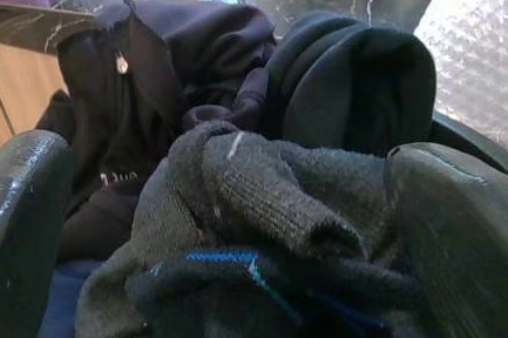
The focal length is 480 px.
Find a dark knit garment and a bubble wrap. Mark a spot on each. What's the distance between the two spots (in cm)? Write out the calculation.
Dark knit garment: pixel (351, 82), depth ≈ 21.4 cm
Bubble wrap: pixel (488, 29), depth ≈ 25.4 cm
Difference in the image plane ≈ 9.3 cm
Depth difference = 25.4 - 21.4 = 4.0 cm
Distance = √(difference in the image plane² + depth difference²) = √(9.3² + 4.0²) = 10.1 cm
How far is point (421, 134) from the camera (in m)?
0.220
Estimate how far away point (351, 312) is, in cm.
10.4
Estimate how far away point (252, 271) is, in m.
0.114
